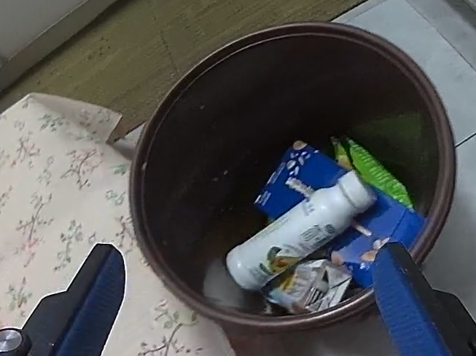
Measured from the bin located at (247,119), is the crumpled wrapper up or down in the camera frame?
Options: up | down
down

Is the bottle under 2 cm across?
Options: No | Yes
No

For the blue carton located at (290,175) to reach the location of the bin located at (247,119), what distances along the camera's left/right, up/down and forward/back are needed?
Options: left: 4.8 cm, down: 6.2 cm and back: 3.7 cm | right: 4.8 cm, up: 6.2 cm and back: 3.7 cm | right: 4.8 cm, down: 6.2 cm and back: 3.7 cm | left: 4.8 cm, up: 6.2 cm and back: 3.7 cm
left: 4.8 cm, up: 6.2 cm and back: 3.7 cm

Work out the camera-relative left/right, up/down and forward/back move that takes the bottle located at (298,234) to the spot where the blue carton located at (290,175) is.
Options: left: 0.1 cm, up: 5.0 cm and forward: 7.8 cm | left: 0.1 cm, down: 5.0 cm and forward: 7.8 cm
left: 0.1 cm, up: 5.0 cm and forward: 7.8 cm

Considering only horizontal position, should the crumpled wrapper be moved right or left to be centred in the frame?
Options: left | right
left

